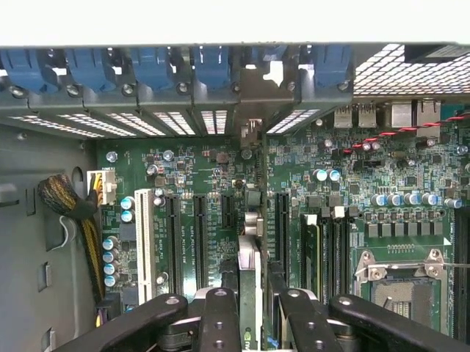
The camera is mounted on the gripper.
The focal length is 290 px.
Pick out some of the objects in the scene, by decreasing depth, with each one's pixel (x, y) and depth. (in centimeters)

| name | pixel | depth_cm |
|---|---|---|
| metal CPU socket | [418, 291] | 22.6 |
| green motherboard | [343, 216] | 20.4 |
| blue plastic latch | [212, 67] | 9.7 |
| blue plastic latch | [331, 62] | 9.6 |
| blue plastic latch | [152, 67] | 9.4 |
| blue plastic latch | [92, 68] | 9.4 |
| blue plastic latch | [27, 69] | 9.3 |

